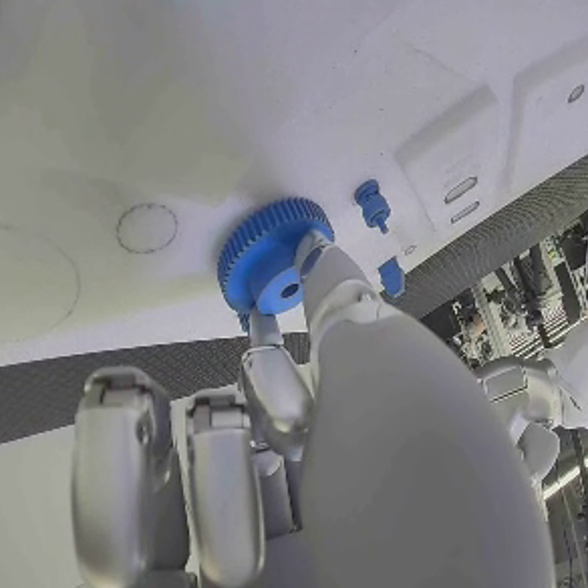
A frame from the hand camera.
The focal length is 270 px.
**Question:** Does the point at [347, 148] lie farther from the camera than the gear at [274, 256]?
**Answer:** Nope

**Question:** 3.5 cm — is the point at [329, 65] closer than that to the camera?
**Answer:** Nope

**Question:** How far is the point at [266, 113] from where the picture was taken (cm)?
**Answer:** 8.6

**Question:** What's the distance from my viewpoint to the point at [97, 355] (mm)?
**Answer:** 157

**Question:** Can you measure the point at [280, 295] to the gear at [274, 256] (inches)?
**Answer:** 0.7

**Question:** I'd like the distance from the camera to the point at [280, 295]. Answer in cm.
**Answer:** 14.1

